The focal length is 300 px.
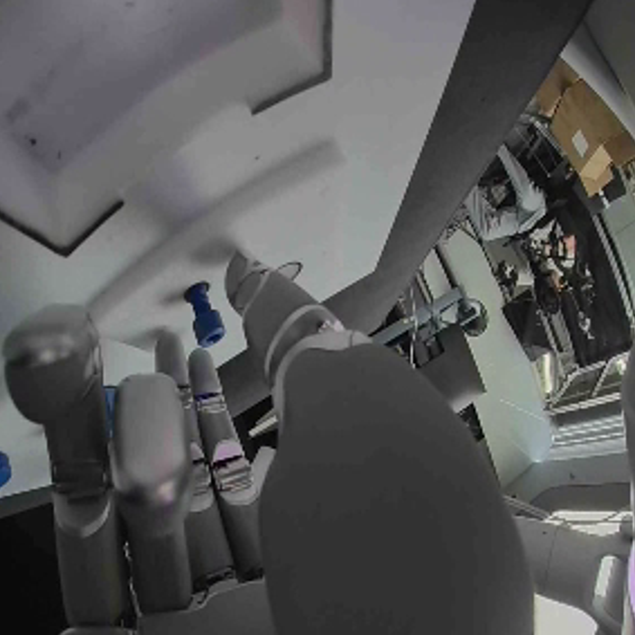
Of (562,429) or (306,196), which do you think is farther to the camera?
(562,429)

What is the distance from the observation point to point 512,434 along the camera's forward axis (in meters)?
2.893

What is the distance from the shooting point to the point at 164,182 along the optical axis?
81 mm

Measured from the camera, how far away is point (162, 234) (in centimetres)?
9.5

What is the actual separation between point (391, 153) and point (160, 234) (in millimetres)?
104

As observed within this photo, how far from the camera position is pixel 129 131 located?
45 millimetres

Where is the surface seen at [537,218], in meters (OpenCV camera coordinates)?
(1.837, -0.749, 2.193)

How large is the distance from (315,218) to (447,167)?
105 mm

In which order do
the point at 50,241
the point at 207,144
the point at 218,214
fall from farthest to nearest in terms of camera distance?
the point at 218,214 → the point at 207,144 → the point at 50,241

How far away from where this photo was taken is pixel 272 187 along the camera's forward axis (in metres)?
0.105

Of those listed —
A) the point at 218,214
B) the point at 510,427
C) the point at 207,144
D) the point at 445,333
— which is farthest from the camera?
the point at 510,427

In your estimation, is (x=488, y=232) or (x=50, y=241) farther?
(x=488, y=232)

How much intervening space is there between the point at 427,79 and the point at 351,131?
0.115 feet

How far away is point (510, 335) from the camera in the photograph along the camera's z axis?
9.624 feet

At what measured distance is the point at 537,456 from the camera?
282.4 cm

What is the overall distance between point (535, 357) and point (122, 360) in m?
3.688

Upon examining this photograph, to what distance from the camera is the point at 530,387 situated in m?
2.887

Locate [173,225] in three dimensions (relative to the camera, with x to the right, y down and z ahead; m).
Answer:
(-0.048, -0.027, 0.096)

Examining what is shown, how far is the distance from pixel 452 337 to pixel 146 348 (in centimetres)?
157.1

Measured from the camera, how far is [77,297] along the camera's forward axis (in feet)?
0.285

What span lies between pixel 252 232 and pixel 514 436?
3712 millimetres

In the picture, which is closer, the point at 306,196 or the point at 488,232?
the point at 306,196

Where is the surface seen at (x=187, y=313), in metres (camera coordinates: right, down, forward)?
(-0.062, -0.003, 0.138)
